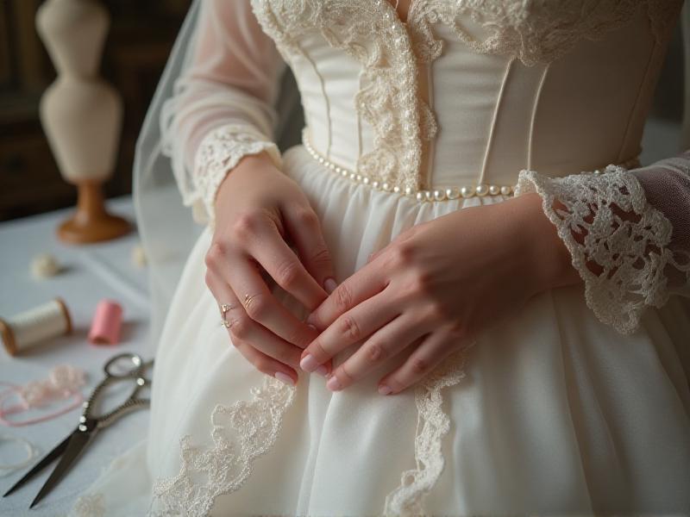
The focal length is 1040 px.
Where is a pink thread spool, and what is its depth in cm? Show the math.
Position in the image: (106, 323)
Edges: (101, 344), (112, 300)
Size in the image = √((112 − 101)² + (344 − 300)²) = 45 px
True size ≈ 4.4 cm
Depth = focal length × true size / size in the image = 1040 × 4.4 / 45 = 101.7 cm
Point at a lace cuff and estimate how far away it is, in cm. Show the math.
Position in the image: (223, 162)
Edges: (194, 217), (252, 127)
Size in the image = √((252 − 194)² + (217 − 127)²) = 107 px
True size ≈ 8.3 cm
Depth = focal length × true size / size in the image = 1040 × 8.3 / 107 = 80.7 cm
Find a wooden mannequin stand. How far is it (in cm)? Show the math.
Position in the image: (91, 218)
Edges: (89, 181), (93, 241)
Size in the image = √((93 − 89)² + (241 − 181)²) = 60 px
True size ≈ 7.2 cm
Depth = focal length × true size / size in the image = 1040 × 7.2 / 60 = 124.8 cm
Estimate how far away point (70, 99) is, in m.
1.206
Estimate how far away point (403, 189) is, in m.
0.742
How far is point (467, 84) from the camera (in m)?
0.706
